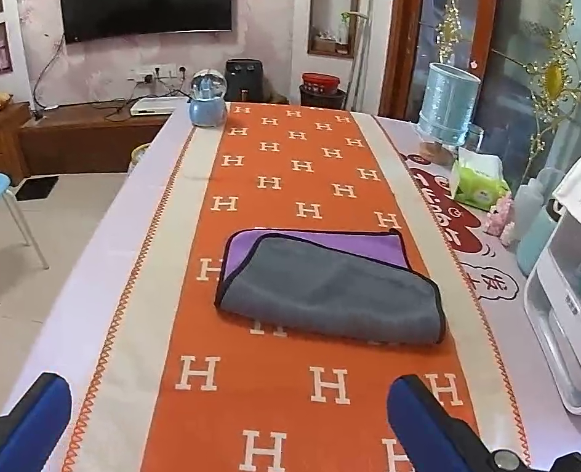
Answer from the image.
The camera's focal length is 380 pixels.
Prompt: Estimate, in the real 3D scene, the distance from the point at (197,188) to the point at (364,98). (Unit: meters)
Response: It's about 1.748 m.

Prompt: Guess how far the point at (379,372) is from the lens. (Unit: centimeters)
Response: It's about 42.7 cm away.

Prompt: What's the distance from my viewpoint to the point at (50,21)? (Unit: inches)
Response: Estimated at 73.3 in.

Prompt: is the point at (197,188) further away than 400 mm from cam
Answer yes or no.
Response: Yes

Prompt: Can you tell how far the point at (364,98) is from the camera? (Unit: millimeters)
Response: That's 2161 mm.

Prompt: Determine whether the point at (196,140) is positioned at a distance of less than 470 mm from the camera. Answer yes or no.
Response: No

